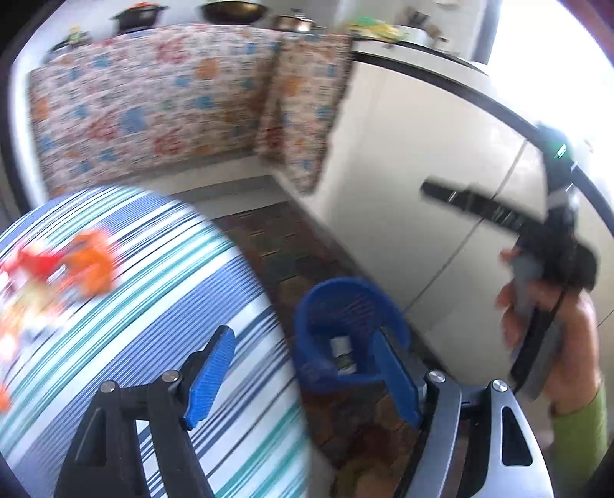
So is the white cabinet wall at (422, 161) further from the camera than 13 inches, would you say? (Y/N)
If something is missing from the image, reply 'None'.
Y
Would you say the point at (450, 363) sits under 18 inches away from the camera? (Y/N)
N
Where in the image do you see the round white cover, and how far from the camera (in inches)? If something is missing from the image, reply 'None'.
None
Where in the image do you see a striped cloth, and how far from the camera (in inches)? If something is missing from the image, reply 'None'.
(161, 306), 8 inches
